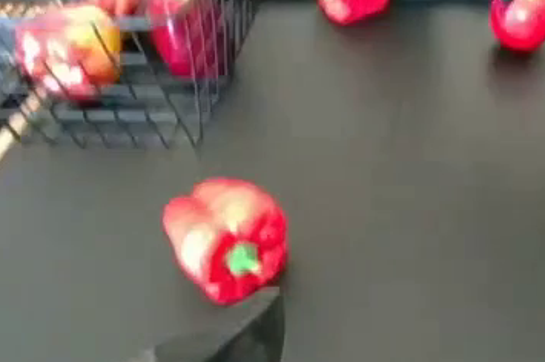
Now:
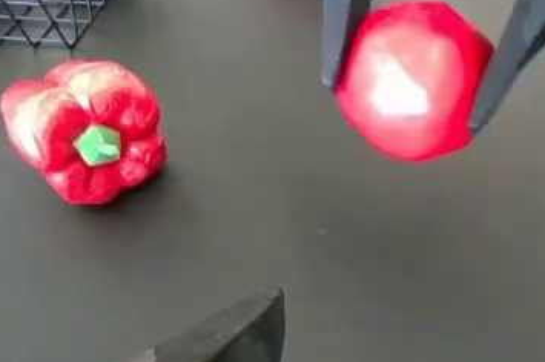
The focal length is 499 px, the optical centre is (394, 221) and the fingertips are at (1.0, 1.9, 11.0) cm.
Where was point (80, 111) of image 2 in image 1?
[230, 234]
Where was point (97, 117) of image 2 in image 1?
[242, 238]
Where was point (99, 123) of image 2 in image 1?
[243, 242]
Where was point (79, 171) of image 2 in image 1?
[227, 281]
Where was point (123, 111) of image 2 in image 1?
[261, 230]
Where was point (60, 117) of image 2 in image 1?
[217, 241]
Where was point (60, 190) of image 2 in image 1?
[213, 297]
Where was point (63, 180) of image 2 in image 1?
[216, 289]
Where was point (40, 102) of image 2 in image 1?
[203, 231]
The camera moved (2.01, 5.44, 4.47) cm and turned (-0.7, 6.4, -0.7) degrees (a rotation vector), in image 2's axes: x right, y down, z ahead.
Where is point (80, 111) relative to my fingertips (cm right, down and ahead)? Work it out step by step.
Match in image 1: (230, 234)
Lens distortion: small
Corrected for the turn = (230, 234) rotated by (0.7, -6.4, 0.7) degrees = (166, 226)
Disparity in y = 226 − 111 = 115 px
Pixels from centre = 226 − 221 = 5 px
Depth = (focal length × move down − pixels from centre × move ahead) / disparity = (499 × 5.44 − 5 × 4.47) / 115 = (2714.56 − 22.35) / 115 = 2692.21 / 115 = 23.4 cm
Right of the camera ≈ -14.9 cm
Down from the camera ≈ -5.2 cm
Offset = (right, down, depth) − fingertips = (-14.9, -5.2, 23.4) − (1.0, 1.9, 11.0) = (-15.9, -7.1, 12.4) cm
Would closing now pinch that exact spot? no
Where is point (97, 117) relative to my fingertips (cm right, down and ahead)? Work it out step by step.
Match in image 1: (242, 238)
Lens distortion: small
Corrected for the turn = (242, 238) rotated by (0.7, -6.4, 0.7) degrees = (179, 230)
Disparity in y = 230 − 117 = 113 px
Pixels from centre = 230 − 221 = 9 px
Depth = (focal length × move down − pixels from centre × move ahead) / disparity = (499 × 5.44 − 9 × 4.47) / 113 = (2714.56 − 40.23) / 113 = 2674.33 / 113 = 23.7 cm
Right of the camera ≈ -14.3 cm
Down from the camera ≈ -5.0 cm
Offset = (right, down, depth) − fingertips = (-14.3, -5.0, 23.7) − (1.0, 1.9, 11.0) = (-15.3, -6.9, 12.7) cm
Would closing now pinch that exact spot? no
